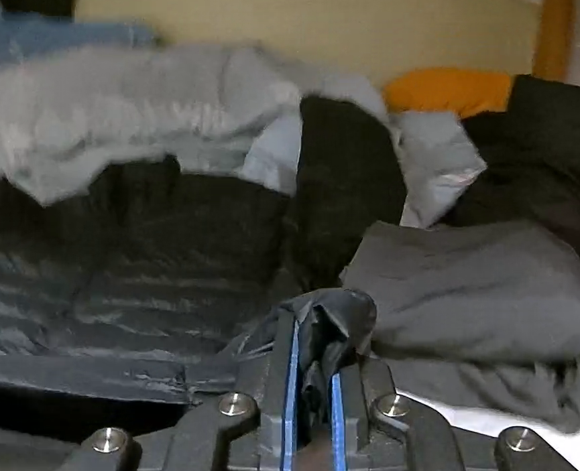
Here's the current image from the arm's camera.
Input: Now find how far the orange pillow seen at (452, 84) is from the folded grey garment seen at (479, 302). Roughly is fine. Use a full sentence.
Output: Measured in 3D, the distance from the folded grey garment seen at (479, 302) to the orange pillow seen at (452, 84) is 77 cm.
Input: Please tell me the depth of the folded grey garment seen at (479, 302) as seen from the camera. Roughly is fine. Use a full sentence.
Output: From the look of it, the folded grey garment seen at (479, 302) is 34 cm from the camera.
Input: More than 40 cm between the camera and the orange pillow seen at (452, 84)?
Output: yes
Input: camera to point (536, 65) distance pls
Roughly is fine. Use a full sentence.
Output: The camera's distance to point (536, 65) comes out to 103 cm.
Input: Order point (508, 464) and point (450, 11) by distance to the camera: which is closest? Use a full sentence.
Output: Measured from the camera, the closer of point (508, 464) and point (450, 11) is point (508, 464).
